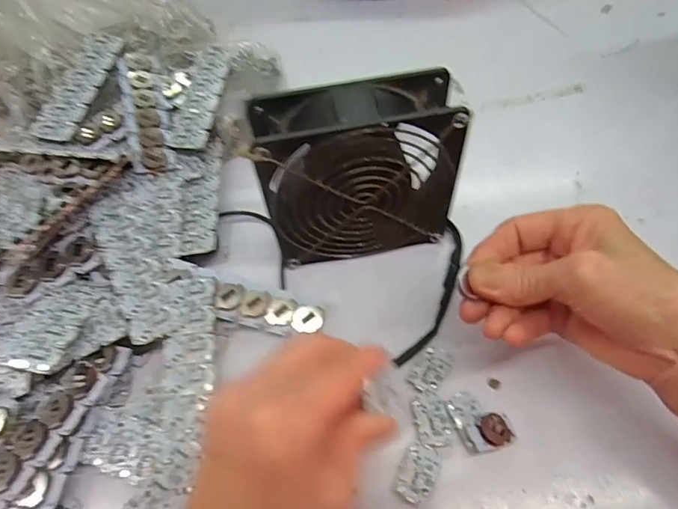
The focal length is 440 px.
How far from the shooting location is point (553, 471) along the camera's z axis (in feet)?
0.769

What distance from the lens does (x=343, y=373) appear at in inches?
7.19

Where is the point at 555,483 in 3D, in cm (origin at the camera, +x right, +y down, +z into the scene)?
(11.5, 12.2, 23.1)

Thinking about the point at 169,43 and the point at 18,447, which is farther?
the point at 169,43

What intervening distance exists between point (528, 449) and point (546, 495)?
23 mm

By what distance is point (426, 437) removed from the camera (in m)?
0.242

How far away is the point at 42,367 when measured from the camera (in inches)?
9.47

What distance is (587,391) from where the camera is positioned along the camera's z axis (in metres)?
0.259

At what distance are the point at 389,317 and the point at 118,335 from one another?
18.0cm

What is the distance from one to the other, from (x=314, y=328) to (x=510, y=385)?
12.4 centimetres

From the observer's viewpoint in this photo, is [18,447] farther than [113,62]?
No

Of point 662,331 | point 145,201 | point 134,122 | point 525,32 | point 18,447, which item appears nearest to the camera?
point 662,331

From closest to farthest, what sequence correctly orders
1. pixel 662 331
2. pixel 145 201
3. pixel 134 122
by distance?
pixel 662 331, pixel 145 201, pixel 134 122

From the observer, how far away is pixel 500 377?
26.4 cm

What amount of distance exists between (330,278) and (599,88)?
0.320 meters

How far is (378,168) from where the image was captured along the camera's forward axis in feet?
0.813

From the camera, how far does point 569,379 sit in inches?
10.35

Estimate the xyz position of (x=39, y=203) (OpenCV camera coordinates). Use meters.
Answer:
(-0.212, -0.036, 0.312)

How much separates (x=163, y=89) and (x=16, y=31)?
137mm

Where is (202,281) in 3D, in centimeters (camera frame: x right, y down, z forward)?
(-8.8, 1.7, 28.3)

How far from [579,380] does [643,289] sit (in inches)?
3.78

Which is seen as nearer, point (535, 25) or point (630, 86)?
point (630, 86)

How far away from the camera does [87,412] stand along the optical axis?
24.9 cm
